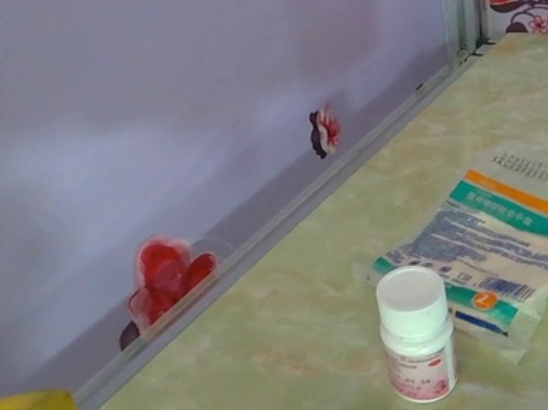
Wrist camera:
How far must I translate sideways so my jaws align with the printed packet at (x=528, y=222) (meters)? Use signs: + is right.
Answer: 0.089
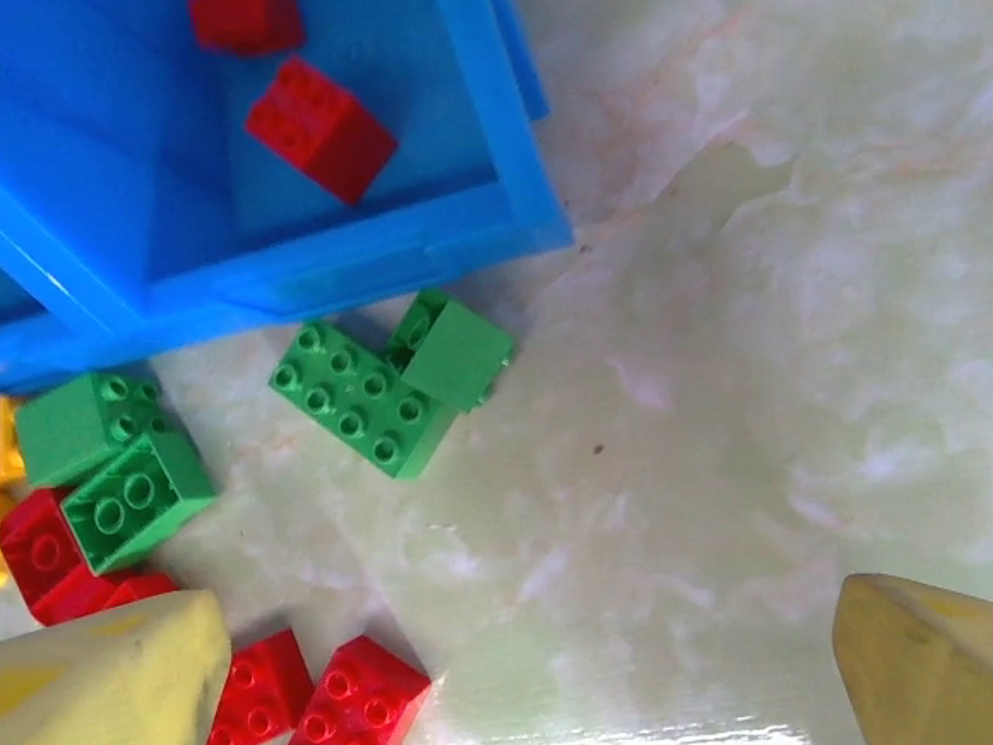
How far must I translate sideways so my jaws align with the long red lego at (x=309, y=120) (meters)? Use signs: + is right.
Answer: -0.074
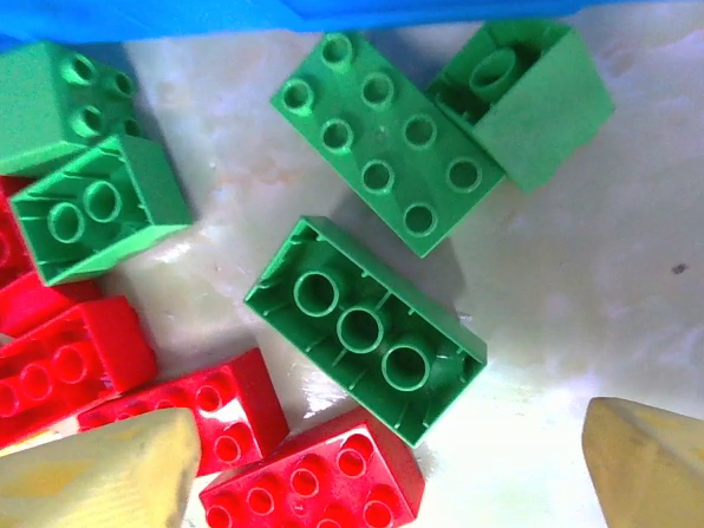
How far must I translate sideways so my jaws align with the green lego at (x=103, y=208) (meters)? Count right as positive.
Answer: -0.092
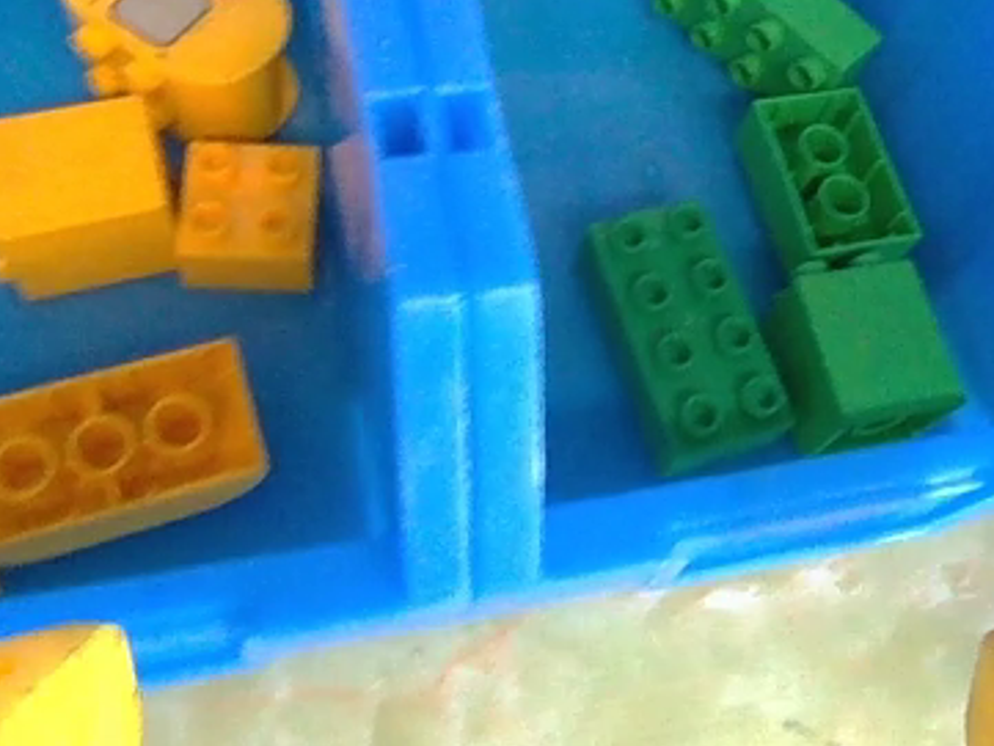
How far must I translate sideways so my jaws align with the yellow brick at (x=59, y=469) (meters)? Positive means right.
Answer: -0.104
